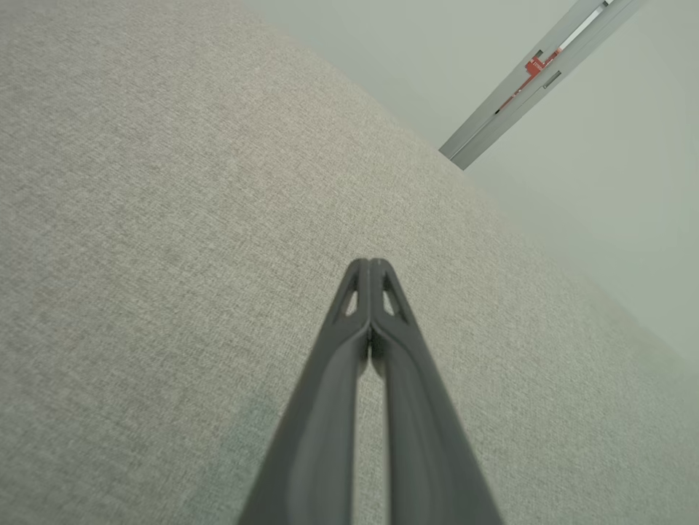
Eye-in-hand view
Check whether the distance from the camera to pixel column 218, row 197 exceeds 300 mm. No
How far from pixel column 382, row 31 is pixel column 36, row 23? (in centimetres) Around 55.5 cm
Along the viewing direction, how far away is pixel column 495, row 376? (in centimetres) Around 23.6 cm
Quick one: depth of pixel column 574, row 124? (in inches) Around 24.6 in
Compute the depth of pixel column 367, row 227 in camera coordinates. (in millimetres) Around 247 mm
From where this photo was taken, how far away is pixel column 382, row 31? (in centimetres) Around 61.7 cm
